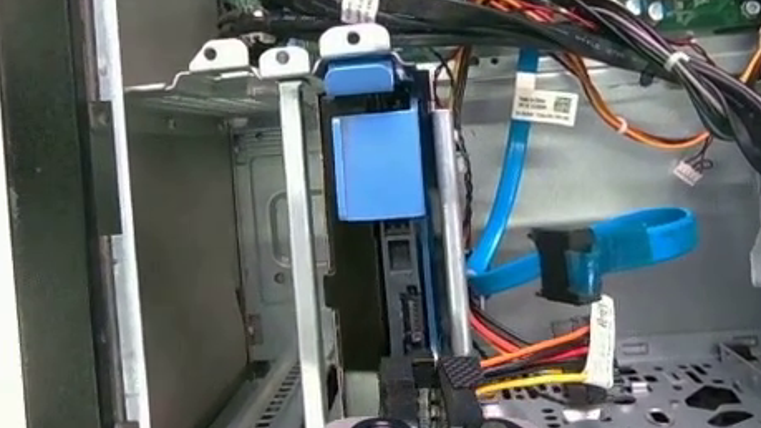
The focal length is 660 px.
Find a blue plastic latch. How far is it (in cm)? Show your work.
Location: (378, 168)
Opposite edges: (373, 113), (383, 219)
Size in pixels = √((383 - 373)² + (219 - 113)²) = 106 px
Real size ≈ 2.6 cm
Depth = focal length × real size / size in pixels = 660 × 2.6 / 106 = 16.2 cm
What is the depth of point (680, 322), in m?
0.307
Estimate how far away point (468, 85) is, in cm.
31.4
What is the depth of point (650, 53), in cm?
23.2
